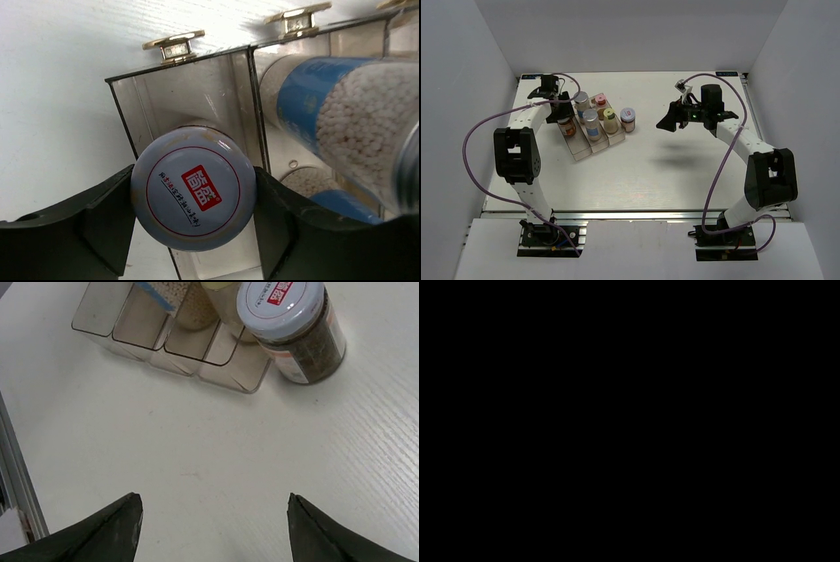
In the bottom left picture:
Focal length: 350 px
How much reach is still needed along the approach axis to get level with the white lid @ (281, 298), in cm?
15.2

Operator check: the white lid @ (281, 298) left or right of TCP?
right

